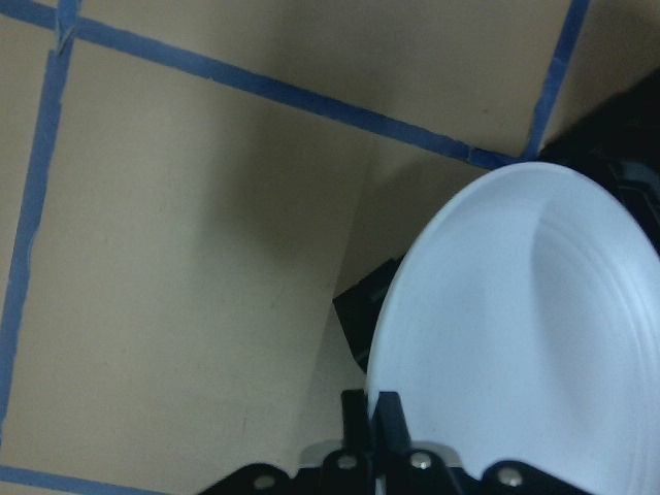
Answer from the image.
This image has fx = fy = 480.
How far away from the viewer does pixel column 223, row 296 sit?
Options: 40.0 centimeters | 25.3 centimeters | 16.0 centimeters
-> 25.3 centimeters
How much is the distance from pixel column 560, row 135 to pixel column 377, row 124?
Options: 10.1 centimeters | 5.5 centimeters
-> 10.1 centimeters
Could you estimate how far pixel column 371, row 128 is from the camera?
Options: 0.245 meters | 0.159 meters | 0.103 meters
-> 0.245 meters
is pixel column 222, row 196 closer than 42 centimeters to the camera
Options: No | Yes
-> Yes
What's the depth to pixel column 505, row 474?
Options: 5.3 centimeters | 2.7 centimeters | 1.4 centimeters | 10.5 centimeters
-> 10.5 centimeters
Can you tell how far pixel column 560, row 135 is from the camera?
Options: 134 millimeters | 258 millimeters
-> 258 millimeters
